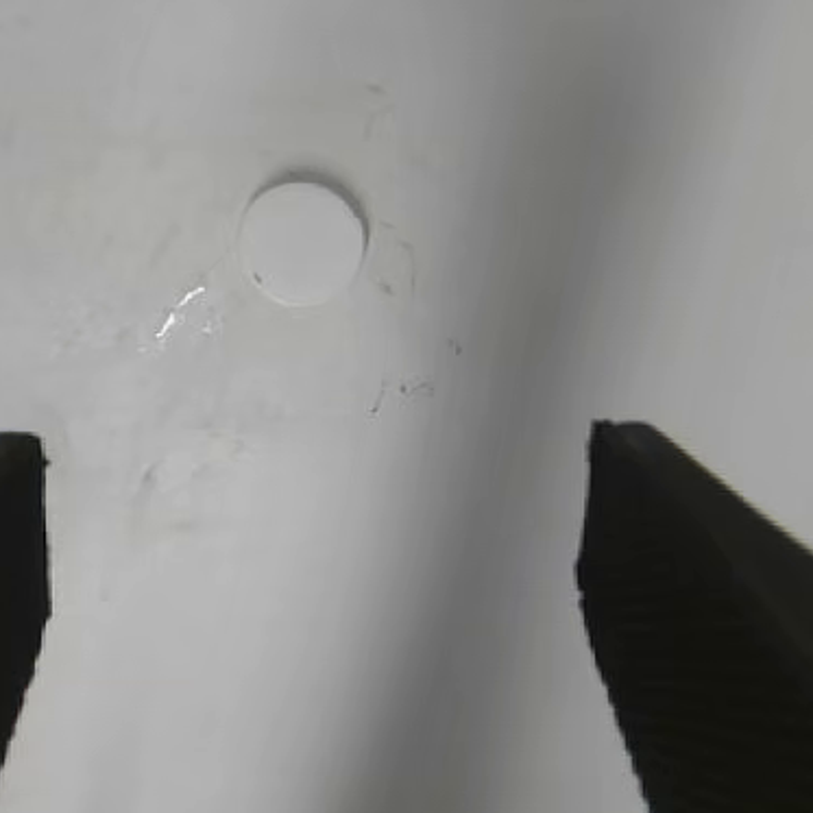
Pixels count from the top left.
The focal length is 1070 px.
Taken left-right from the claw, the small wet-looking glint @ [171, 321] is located 4.3 cm to the left.
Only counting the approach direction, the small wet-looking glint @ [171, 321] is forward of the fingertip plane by 20.2 cm.
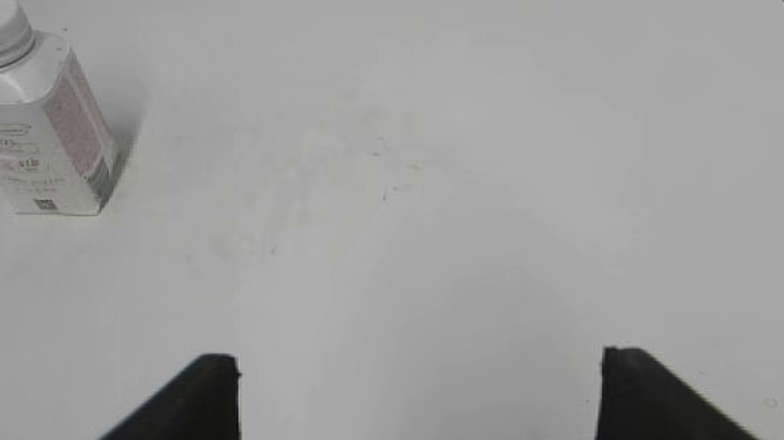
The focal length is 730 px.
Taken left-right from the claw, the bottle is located 19.6 cm to the left.
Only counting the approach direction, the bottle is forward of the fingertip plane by 28.8 cm.
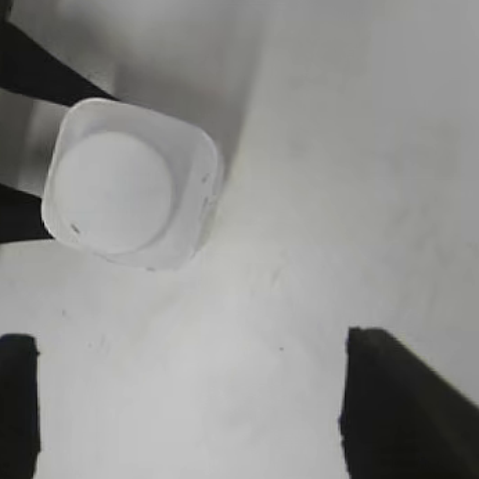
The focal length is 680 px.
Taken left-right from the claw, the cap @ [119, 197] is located 2.1 cm to the left.
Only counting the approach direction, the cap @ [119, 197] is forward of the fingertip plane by 10.1 cm.
